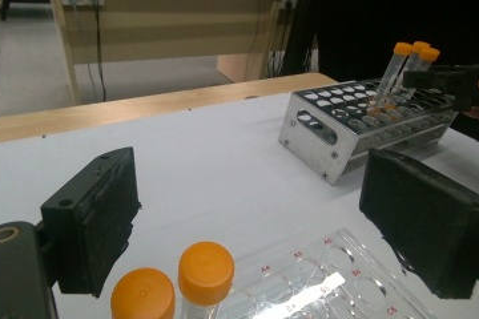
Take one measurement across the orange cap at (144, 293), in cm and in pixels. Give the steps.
True span ≈ 2.0 cm
Edge pixels: (113, 293), (173, 293)
Span in the image = 173 - 113 = 60 px
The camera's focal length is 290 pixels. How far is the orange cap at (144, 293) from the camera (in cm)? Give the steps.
Distance from the camera = focal length · true span / span in the image = 290 · 2.0 / 60 = 9.7 cm
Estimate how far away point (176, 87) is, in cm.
213.2
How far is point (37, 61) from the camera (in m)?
2.223
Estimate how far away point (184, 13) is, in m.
1.494
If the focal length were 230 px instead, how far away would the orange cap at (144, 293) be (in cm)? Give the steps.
Distance from the camera = focal length · true span / span in the image = 230 · 2.0 / 60 = 7.7 cm
